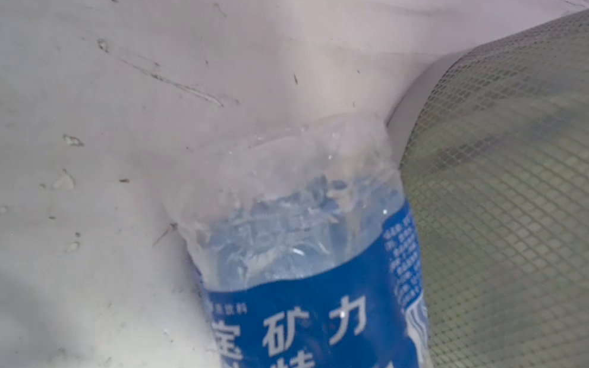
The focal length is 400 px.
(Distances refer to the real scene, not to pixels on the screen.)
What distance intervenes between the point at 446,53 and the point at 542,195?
116 millimetres

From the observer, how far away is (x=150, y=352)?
0.123 metres

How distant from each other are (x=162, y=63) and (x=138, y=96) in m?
0.012

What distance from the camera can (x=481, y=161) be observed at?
5.55 inches

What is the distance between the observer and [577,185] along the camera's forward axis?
0.114m

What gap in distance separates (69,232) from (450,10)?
201 mm

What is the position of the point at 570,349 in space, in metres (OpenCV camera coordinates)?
(0.078, 0.044, 0.108)

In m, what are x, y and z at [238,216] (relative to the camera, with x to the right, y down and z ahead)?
(-0.013, 0.007, 0.091)

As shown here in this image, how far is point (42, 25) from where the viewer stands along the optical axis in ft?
0.353

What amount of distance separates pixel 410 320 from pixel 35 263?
0.101 m

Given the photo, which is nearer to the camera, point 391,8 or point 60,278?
point 60,278

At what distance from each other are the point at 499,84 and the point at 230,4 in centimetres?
9.9

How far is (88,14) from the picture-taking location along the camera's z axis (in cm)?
11.4

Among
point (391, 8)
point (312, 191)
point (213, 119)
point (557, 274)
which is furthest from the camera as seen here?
point (391, 8)

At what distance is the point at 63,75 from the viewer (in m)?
0.110

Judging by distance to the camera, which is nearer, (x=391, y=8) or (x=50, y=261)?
(x=50, y=261)

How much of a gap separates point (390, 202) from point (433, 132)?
72 millimetres

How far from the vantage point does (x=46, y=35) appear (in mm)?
108

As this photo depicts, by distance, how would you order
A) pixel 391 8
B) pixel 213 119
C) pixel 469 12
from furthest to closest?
pixel 469 12
pixel 391 8
pixel 213 119

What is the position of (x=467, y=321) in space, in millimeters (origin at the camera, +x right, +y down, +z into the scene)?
(60, 45, 135)

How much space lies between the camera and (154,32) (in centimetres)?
12.5

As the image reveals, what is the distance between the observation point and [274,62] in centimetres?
15.1
